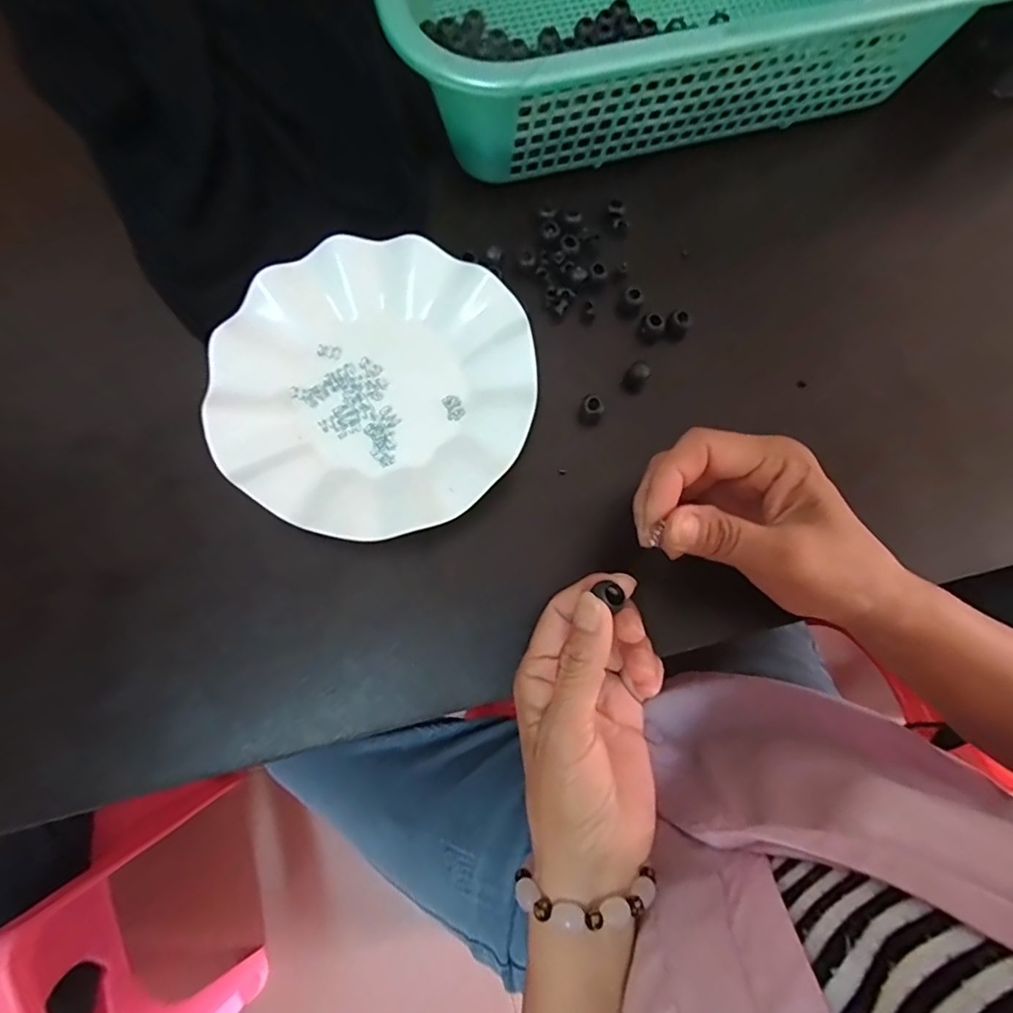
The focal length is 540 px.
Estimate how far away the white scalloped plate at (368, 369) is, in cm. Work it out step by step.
Edge pixels: (202, 401), (538, 401)
Actual size ~ 20.1 cm
Size in the image = 538 - 202 = 336 px
Depth = focal length * actual size / size in the image = 540 * 20.1 / 336 = 32.3 cm
